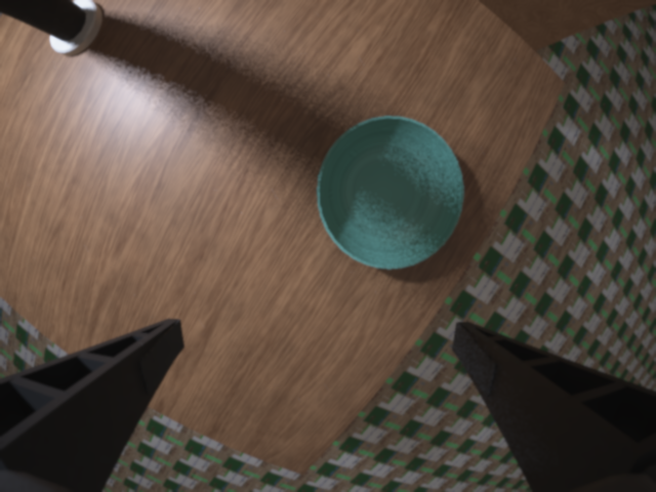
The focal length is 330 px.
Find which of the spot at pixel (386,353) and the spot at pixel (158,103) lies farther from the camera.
the spot at pixel (386,353)

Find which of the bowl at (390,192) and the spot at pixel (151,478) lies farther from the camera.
the spot at pixel (151,478)

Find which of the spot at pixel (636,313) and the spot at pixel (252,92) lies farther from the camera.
the spot at pixel (636,313)

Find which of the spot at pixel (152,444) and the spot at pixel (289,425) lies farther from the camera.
the spot at pixel (152,444)

